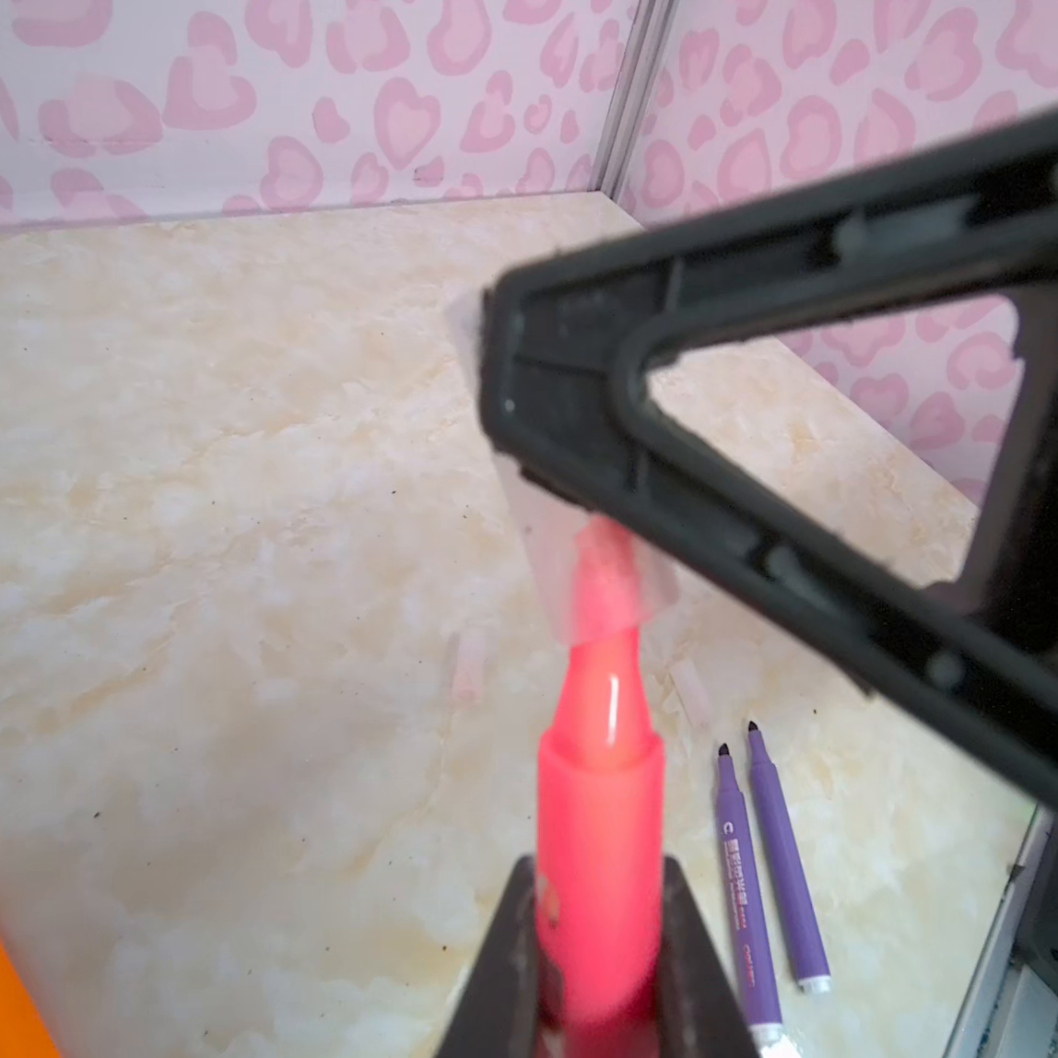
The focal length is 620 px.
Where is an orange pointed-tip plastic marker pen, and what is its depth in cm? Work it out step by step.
Pixel: (600, 767)
Opposite edges: (538, 803), (663, 805)
Span in pixels = sqrt((663 - 538)^2 + (805 - 803)^2) = 125 px
Actual span: about 1.4 cm
Depth = focal length * actual span / span in pixels = 620 * 1.4 / 125 = 6.9 cm
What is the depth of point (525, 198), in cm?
71.1
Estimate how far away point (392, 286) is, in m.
0.527
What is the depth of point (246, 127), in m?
0.518
